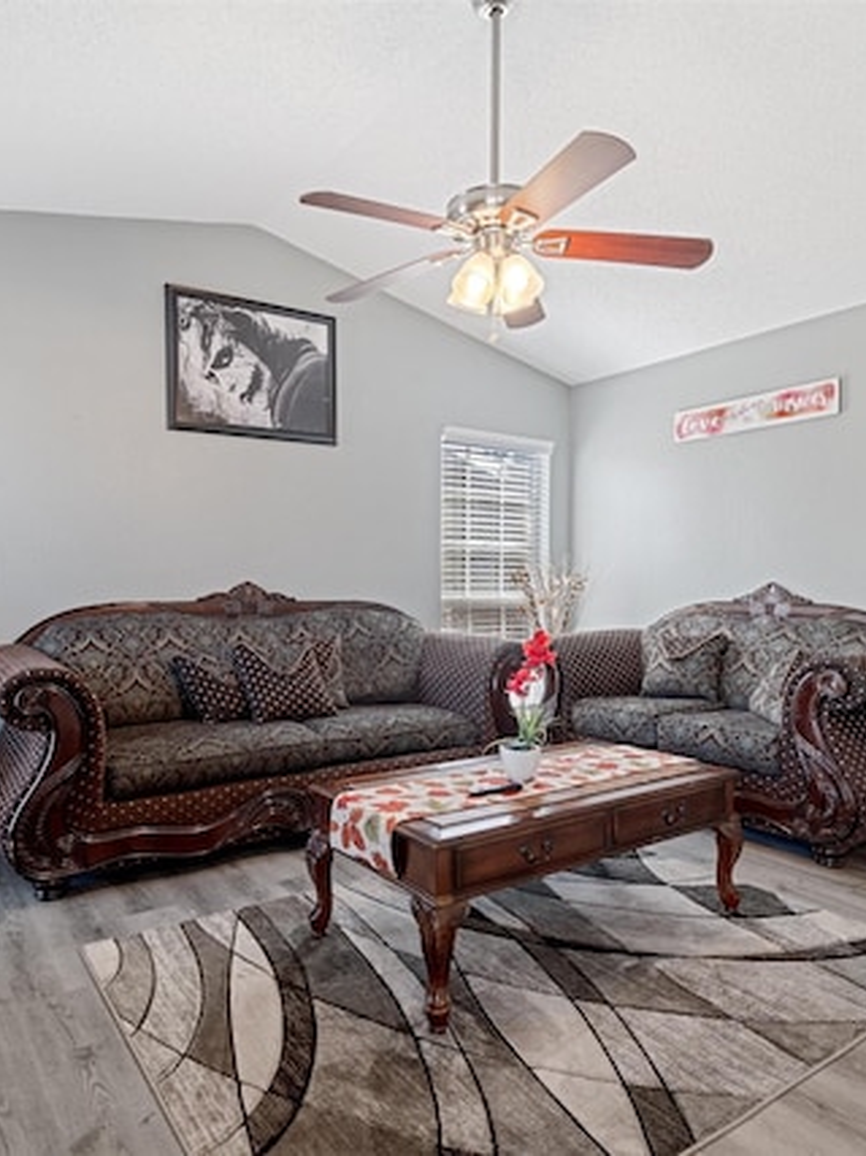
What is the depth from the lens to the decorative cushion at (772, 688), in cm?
372.5
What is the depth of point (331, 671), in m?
3.94
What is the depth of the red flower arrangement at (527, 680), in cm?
252.5
